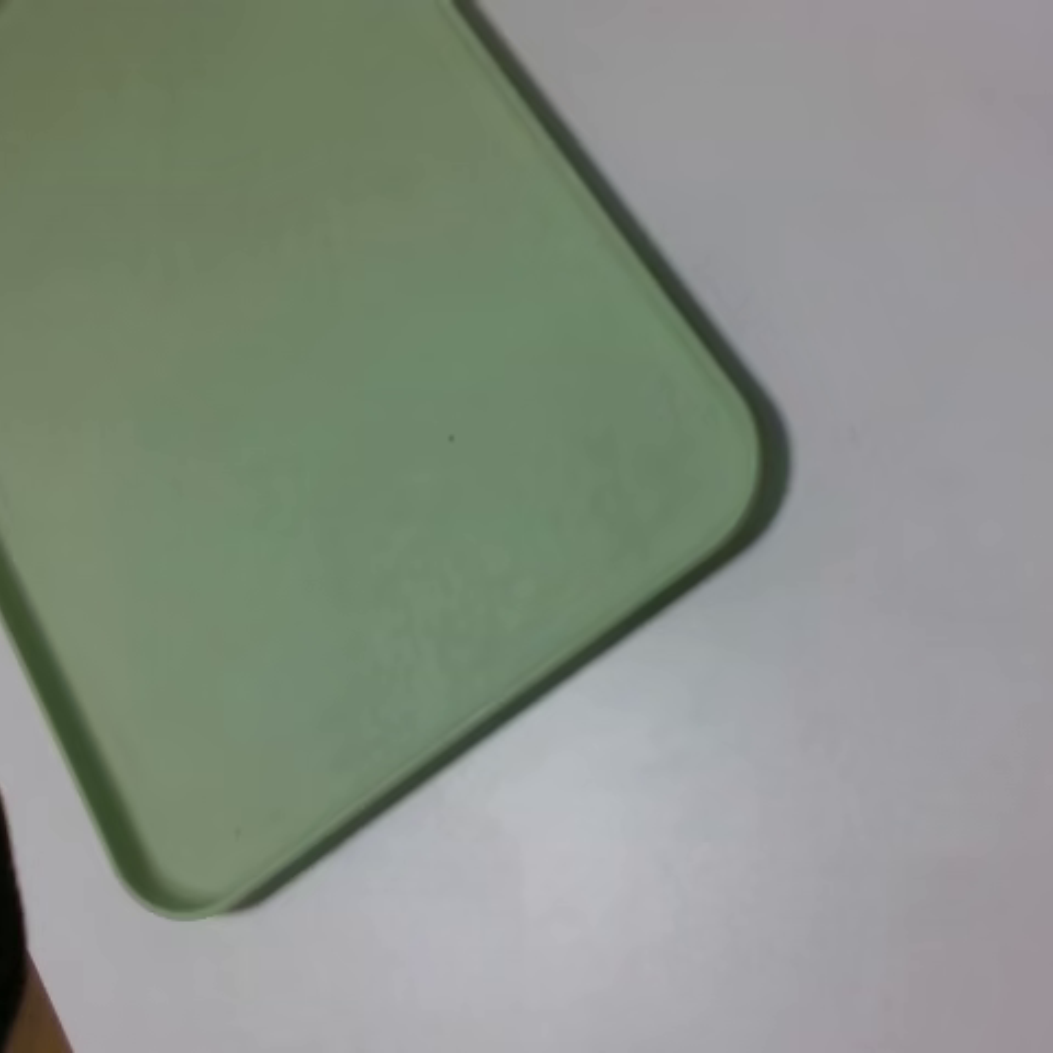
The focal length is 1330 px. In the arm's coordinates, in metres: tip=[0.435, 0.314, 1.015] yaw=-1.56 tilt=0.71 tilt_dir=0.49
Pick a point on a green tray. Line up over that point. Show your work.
Green tray: at (321, 422)
Where the gripper would land: (898, 838)
Offset right in the picture ≈ -0.183 m
Offset up in the picture ≈ 0.143 m
Picture right, in the arm's axes = (cos(yaw), sin(yaw)) = (cos(-1.56), sin(-1.56)) = (0.011, -1.000)
Picture up, in the arm's axes = (-sin(yaw), cos(yaw)) = (1.000, 0.011)
Move = offset right × picture right + offset up × picture up = -0.183 × (0.011, -1.000) + 0.143 × (1.000, 0.011) = (0.141, 0.185) m
New position = tip + move = (0.435, 0.314) + (0.141, 0.185) = (0.576, 0.499) m
Distance to move = √(0.141² + 0.185²) = 0.233 m
Lined up before the move (within 0.02 m)? 0.233 ≥ 0.02, so no
